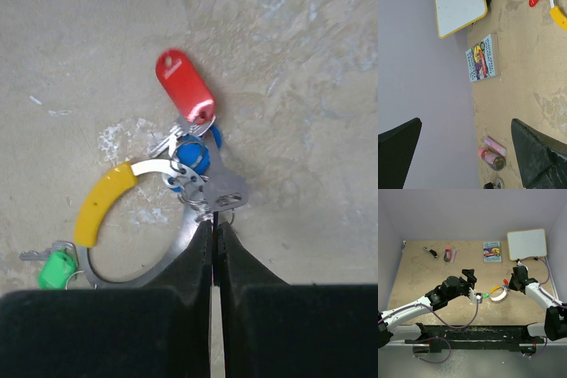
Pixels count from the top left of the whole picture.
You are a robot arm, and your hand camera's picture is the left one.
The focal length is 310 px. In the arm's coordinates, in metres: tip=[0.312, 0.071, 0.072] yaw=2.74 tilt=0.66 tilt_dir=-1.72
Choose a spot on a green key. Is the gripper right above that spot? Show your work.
Green key: pixel (58, 270)
Spot straight below the gripper: (224, 208)
Error right in the picture ≈ -0.136 m
Error up in the picture ≈ -0.065 m
Picture right, in the arm's axes = (cos(yaw), sin(yaw)) = (cos(2.74), sin(2.74)) = (-0.920, 0.391)
Picture up, in the arm's axes = (-sin(yaw), cos(yaw)) = (-0.391, -0.920)
Move = error right × picture right + error up × picture up = -0.136 × (-0.920, 0.391) + (-0.065) × (-0.391, -0.920) = (0.151, 0.007) m
New position = tip + move = (0.312, 0.071) + (0.151, 0.007) = (0.463, 0.078) m
Distance to move = √(0.151² + 0.007²) = 0.151 m
Lined up (within 0.02 m)? 0.151 ≥ 0.02, so no
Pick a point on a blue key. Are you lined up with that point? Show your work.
Blue key: pixel (196, 154)
Spot straight below the gripper: (224, 208)
Error right in the picture ≈ -0.021 m
Error up in the picture ≈ 0.028 m
Picture right, in the arm's axes = (cos(yaw), sin(yaw)) = (cos(2.74), sin(2.74)) = (-0.920, 0.391)
Picture up, in the arm's axes = (-sin(yaw), cos(yaw)) = (-0.391, -0.920)
Move = error right × picture right + error up × picture up = -0.021 × (-0.920, 0.391) + 0.028 × (-0.391, -0.920) = (0.008, -0.034) m
New position = tip + move = (0.312, 0.071) + (0.008, -0.034) = (0.320, 0.037) m
Distance to move = √(0.008² + (-0.034)²) = 0.035 m
Lined up (within 0.02 m)? 0.035 ≥ 0.02, so no
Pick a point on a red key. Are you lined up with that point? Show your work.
Red key: pixel (186, 85)
Spot straight below the gripper: (224, 208)
Error right in the picture ≈ -0.026 m
Error up in the picture ≈ 0.068 m
Picture right, in the arm's axes = (cos(yaw), sin(yaw)) = (cos(2.74), sin(2.74)) = (-0.920, 0.391)
Picture up, in the arm's axes = (-sin(yaw), cos(yaw)) = (-0.391, -0.920)
Move = error right × picture right + error up × picture up = -0.026 × (-0.920, 0.391) + 0.068 × (-0.391, -0.920) = (-0.003, -0.073) m
New position = tip + move = (0.312, 0.071) + (-0.003, -0.073) = (0.309, -0.002) m
Distance to move = √((-0.003)² + (-0.073)²) = 0.073 m
Lined up (within 0.02 m)? 0.073 ≥ 0.02, so no
